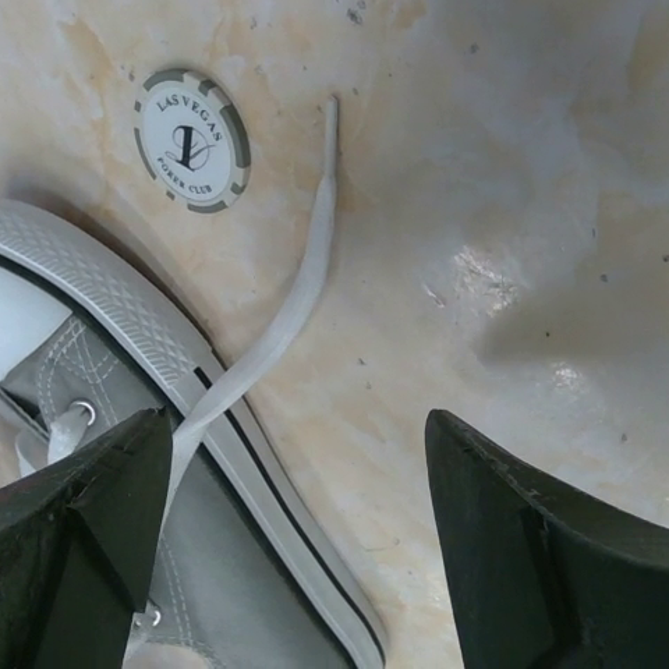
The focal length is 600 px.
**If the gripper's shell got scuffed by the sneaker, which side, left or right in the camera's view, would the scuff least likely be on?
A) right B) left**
A

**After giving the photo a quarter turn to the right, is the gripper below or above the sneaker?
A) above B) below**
B

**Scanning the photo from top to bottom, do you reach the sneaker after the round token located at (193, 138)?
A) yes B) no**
A

